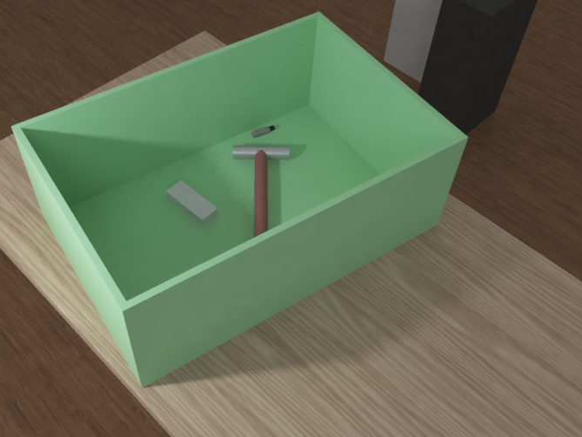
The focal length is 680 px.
> Tell me the distance from the viewpoint to the block near [191, 203].
about 122 cm
> Tell me the distance from the viewpoint to the hammer near [261, 178].
about 127 cm
> Tell me the distance from the viewpoint to point [285, 142].
about 137 cm
> Tell me the distance from the viewpoint to point [451, 107].
about 250 cm
